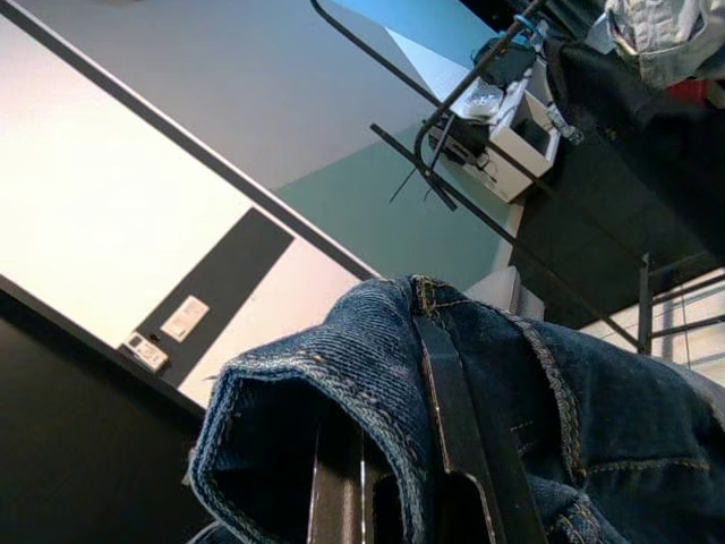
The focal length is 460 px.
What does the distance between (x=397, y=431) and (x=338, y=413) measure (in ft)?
0.035

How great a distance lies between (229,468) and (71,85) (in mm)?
1897

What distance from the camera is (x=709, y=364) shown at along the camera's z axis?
98.8cm

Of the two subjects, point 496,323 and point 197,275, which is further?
point 197,275

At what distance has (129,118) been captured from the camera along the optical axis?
1.609m

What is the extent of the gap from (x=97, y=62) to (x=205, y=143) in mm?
470

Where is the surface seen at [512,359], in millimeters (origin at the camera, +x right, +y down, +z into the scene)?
(37, 23, 112)

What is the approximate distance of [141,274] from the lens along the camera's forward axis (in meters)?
1.401

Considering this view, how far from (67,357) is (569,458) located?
1.393m

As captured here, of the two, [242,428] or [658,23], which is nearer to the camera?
[242,428]

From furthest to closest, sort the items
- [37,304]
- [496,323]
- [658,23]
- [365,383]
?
1. [37,304]
2. [658,23]
3. [496,323]
4. [365,383]

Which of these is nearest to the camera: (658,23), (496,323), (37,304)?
(496,323)

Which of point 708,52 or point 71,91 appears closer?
point 708,52

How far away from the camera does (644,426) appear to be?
12.0 centimetres

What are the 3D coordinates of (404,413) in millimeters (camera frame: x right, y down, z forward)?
(6, 21, 65)

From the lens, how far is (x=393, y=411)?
6.5 centimetres

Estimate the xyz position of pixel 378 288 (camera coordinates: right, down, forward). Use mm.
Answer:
(4, 5, 106)

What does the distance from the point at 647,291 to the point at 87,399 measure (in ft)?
4.742

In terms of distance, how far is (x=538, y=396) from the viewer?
112mm

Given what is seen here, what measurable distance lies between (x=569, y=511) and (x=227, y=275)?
1502mm

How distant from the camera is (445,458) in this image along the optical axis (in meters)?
0.062

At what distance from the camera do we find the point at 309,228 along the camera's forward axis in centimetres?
170.9

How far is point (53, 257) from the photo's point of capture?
1.325 metres
